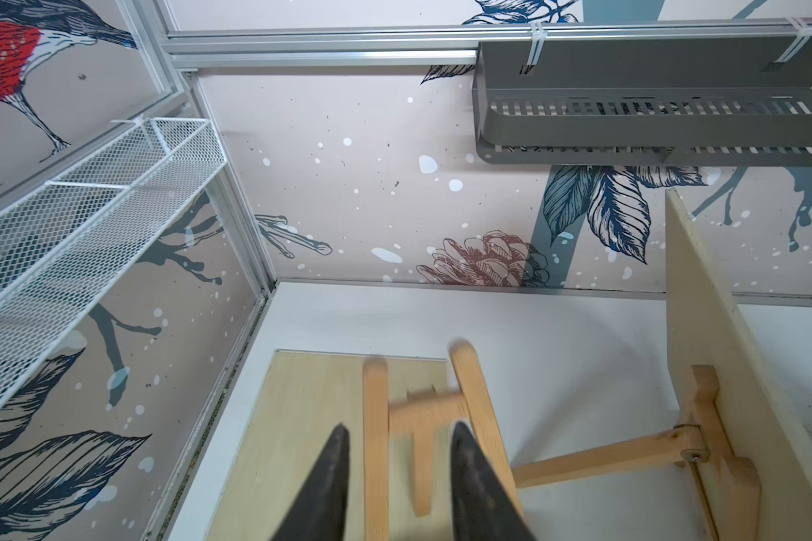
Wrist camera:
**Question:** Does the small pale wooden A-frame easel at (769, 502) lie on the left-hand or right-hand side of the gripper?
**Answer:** right

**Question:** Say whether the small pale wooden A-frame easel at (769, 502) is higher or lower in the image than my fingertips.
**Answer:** lower

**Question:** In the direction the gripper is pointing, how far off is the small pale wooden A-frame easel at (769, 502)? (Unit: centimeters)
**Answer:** 5.6 cm

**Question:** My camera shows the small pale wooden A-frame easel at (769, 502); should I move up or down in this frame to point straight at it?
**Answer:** down

